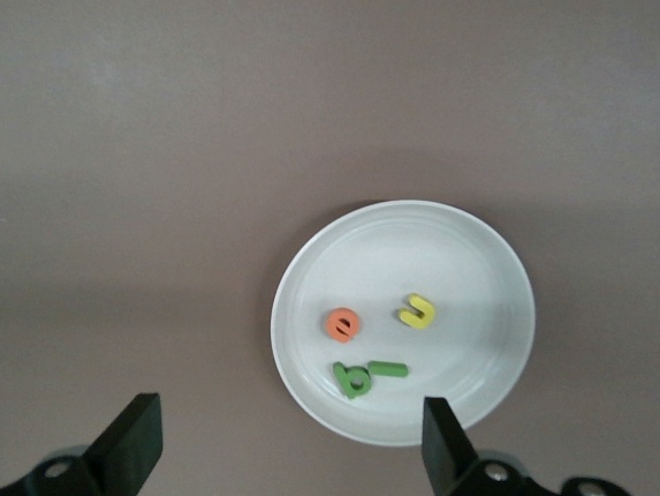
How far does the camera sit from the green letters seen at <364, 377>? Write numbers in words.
thirty-six centimetres
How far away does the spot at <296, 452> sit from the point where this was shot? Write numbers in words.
thirty-nine centimetres
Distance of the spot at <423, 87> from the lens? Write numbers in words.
thirty-two centimetres
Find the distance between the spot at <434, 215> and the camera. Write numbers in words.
thirty-two centimetres
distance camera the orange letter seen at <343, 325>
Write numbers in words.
thirty-five centimetres
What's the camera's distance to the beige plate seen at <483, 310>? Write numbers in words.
thirty-five centimetres
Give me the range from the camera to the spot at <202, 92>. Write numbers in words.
thirty-two centimetres
